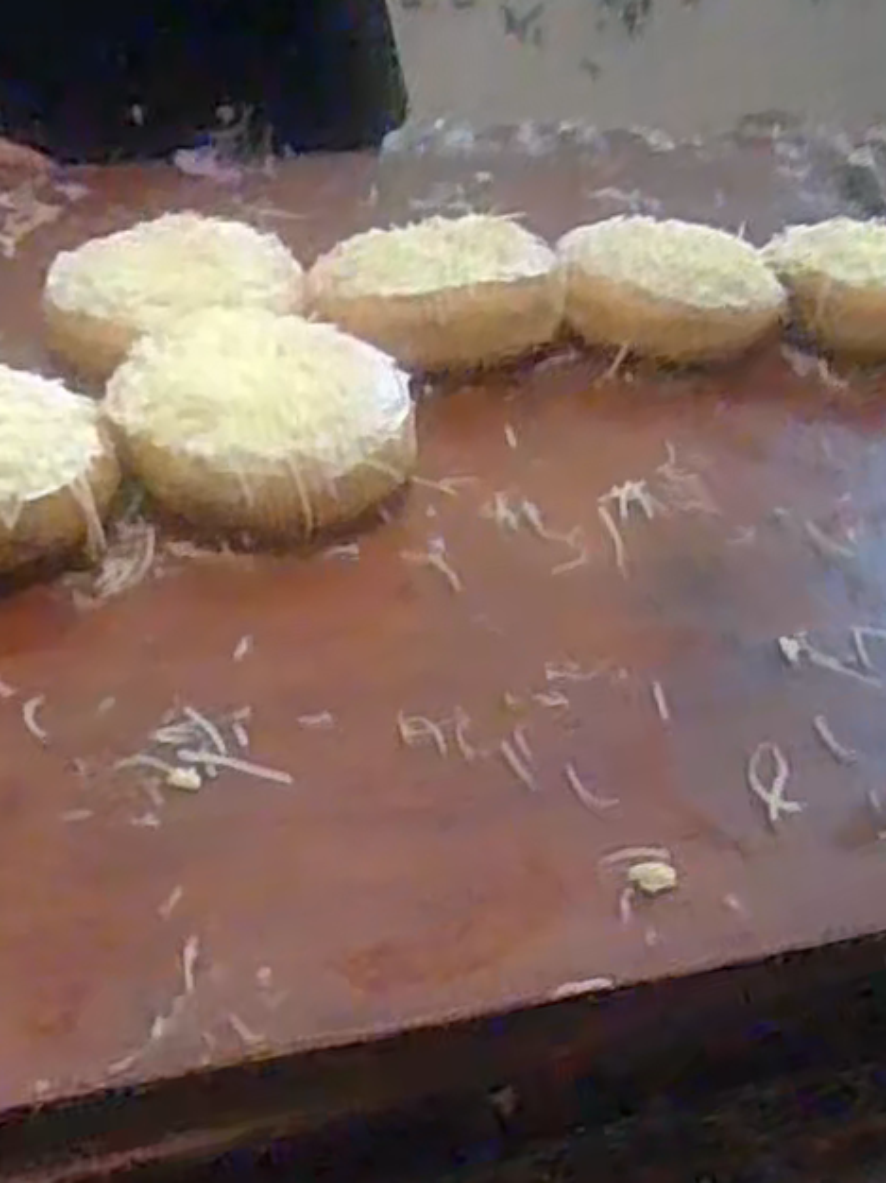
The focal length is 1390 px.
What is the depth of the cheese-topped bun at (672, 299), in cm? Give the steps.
Endpoints: (561, 279), (788, 305)
Physical size ≈ 9.6 cm
Size in the image = √((788 − 561)² + (305 − 279)²) = 228 px
Distance from the camera = focal length × physical size ÷ size in the image = 1390 × 9.6 ÷ 228 = 58.5 cm
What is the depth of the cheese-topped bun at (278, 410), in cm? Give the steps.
Endpoints: (105, 416), (416, 416)
Physical size ≈ 10.3 cm
Size in the image = 416 − 105 = 311 px
Distance from the camera = focal length × physical size ÷ size in the image = 1390 × 10.3 ÷ 311 = 46.0 cm
